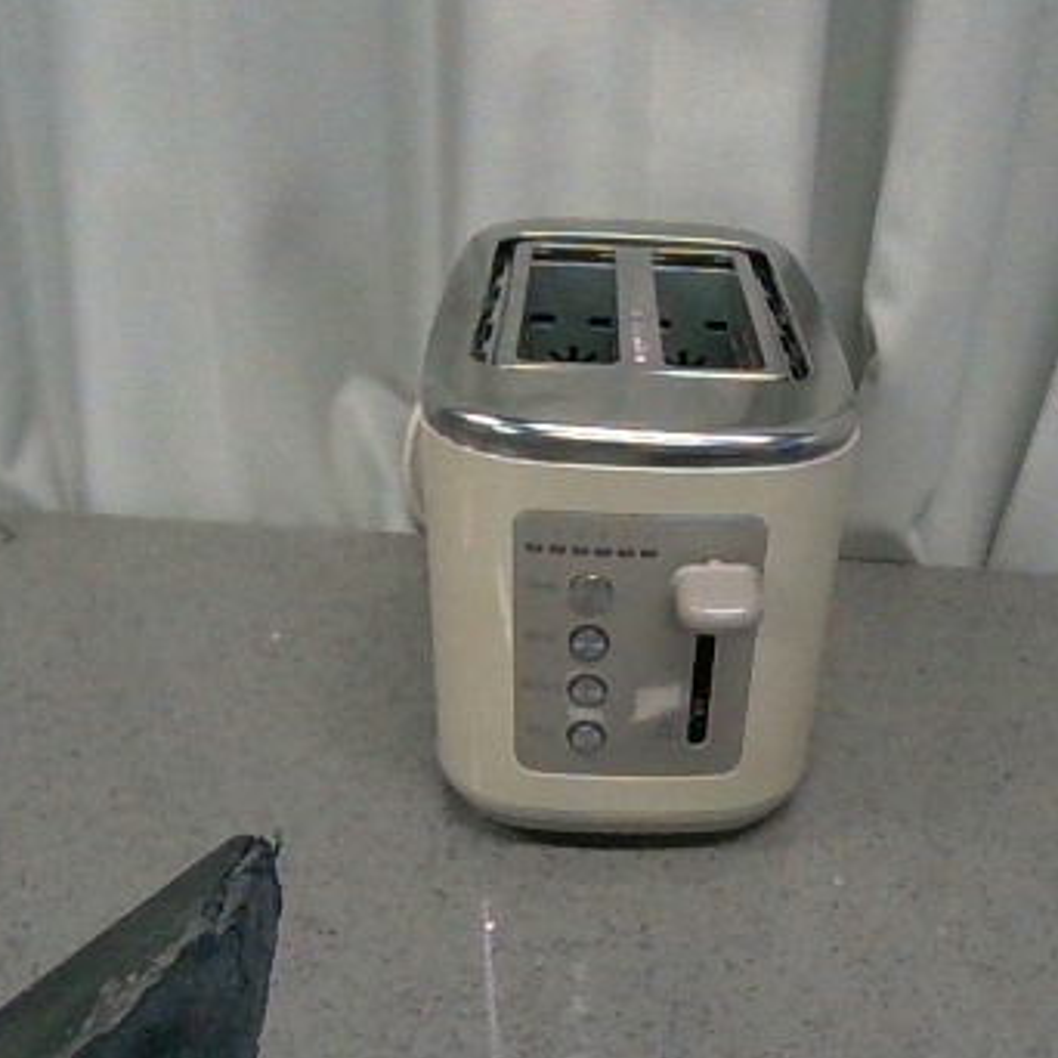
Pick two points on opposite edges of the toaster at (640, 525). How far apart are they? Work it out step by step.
Physical size ≈ 14.1 cm
Opposite edges: (428, 525), (839, 525)
Size in pixels = 839 - 428 = 411 px
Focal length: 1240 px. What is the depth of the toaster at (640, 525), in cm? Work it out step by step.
Distance = focal length * physical size / size in pixels = 1240 * 14.1 / 411 = 42.5 cm
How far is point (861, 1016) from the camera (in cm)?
43.2
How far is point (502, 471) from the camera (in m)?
0.398
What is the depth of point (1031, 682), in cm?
62.2
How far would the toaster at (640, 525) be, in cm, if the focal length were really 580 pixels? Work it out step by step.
Distance = focal length * physical size / size in pixels = 580 * 14.1 / 411 = 19.9 cm
